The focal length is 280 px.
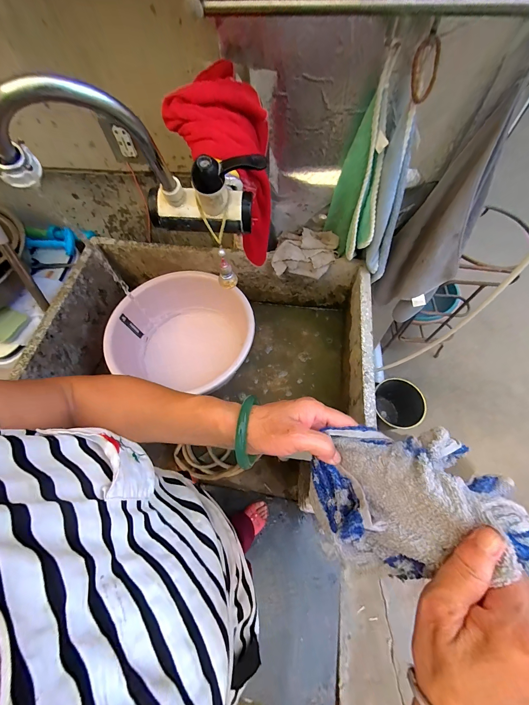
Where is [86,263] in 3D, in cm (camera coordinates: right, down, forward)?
(-46.6, -23.4, 72.3)

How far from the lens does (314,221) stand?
0.676 m

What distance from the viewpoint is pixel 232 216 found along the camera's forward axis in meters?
0.396

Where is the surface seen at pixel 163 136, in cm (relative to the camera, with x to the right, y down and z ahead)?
(-20.4, -43.7, 55.8)

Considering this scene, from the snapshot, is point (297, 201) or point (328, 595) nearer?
point (297, 201)

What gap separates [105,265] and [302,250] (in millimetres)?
443

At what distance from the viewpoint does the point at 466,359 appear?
1456mm

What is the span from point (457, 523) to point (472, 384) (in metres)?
1.547

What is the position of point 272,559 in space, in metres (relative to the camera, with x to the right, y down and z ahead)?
(0.034, 0.849, 1.132)

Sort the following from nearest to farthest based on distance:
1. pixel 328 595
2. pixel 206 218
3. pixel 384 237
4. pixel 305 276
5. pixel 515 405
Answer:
1. pixel 206 218
2. pixel 384 237
3. pixel 305 276
4. pixel 328 595
5. pixel 515 405

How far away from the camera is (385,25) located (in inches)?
14.74

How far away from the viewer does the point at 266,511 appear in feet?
3.823

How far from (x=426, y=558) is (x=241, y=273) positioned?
72.0 cm

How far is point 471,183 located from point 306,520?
1.232 meters

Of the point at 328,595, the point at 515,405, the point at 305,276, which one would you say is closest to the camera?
the point at 305,276

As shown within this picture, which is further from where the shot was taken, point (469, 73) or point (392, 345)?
point (392, 345)

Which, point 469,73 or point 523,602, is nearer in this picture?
point 523,602

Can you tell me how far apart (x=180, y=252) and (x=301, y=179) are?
348 millimetres

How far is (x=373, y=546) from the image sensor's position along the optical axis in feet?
0.730

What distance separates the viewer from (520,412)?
53.53 inches

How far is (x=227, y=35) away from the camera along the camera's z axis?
45.1 centimetres

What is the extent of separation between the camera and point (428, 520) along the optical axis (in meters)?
0.208

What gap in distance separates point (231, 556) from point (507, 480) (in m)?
0.334
